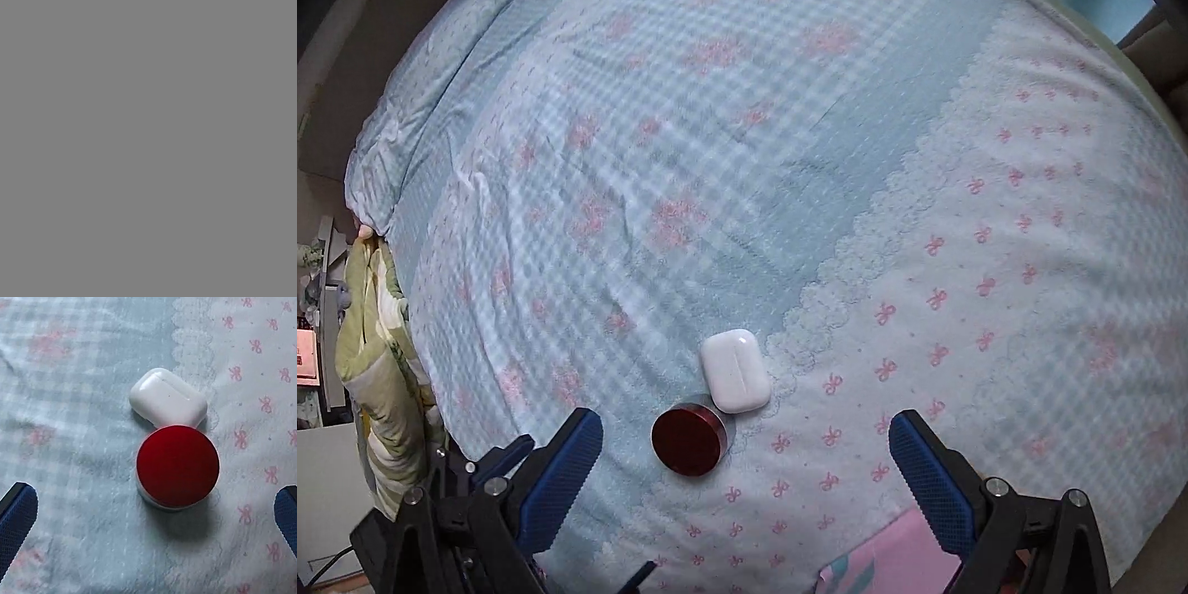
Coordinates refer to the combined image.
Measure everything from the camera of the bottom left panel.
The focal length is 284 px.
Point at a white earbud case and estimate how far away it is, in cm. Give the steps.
Position in the image: (169, 399)
Endpoints: (137, 381), (200, 424)
Size in pixels = √((200 - 137)² + (424 - 381)²) = 76 px
Real size ≈ 6.3 cm
Distance from the camera = focal length · real size / size in pixels = 284 · 6.3 / 76 = 23.5 cm
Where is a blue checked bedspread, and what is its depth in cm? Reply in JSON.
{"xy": [19, 354], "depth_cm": 26.3}
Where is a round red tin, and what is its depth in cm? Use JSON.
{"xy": [178, 465], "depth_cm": 18.5}
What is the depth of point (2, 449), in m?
0.218
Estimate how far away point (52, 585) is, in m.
0.171
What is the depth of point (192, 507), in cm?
20.3
